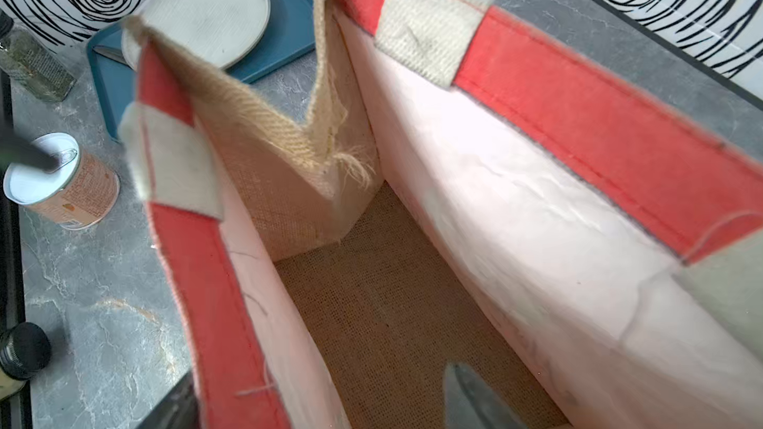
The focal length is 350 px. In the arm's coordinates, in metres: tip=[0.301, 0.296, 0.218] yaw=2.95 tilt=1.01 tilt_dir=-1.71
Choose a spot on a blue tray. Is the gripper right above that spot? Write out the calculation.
Blue tray: pixel (289, 37)
Spot straight below the gripper: (355, 400)
Gap right in the image: about -0.074 m
Gap up in the image: about 0.385 m
Image right, in the arm's axes = (cos(yaw), sin(yaw)) = (cos(2.95), sin(2.95)) = (-0.982, 0.190)
Image up, in the arm's axes = (-sin(yaw), cos(yaw)) = (-0.190, -0.982)
Move = gap right * image right + gap up * image up = -0.074 * (-0.982, 0.190) + 0.385 * (-0.190, -0.982) = (0.000, -0.392) m
New position = tip + move = (0.301, 0.296) + (0.000, -0.392) = (0.301, -0.096) m
Distance to move = sqrt(0.000^2 + (-0.392)^2) = 0.392 m
Lined up (within 0.02 m)? 0.392 >= 0.02, so no
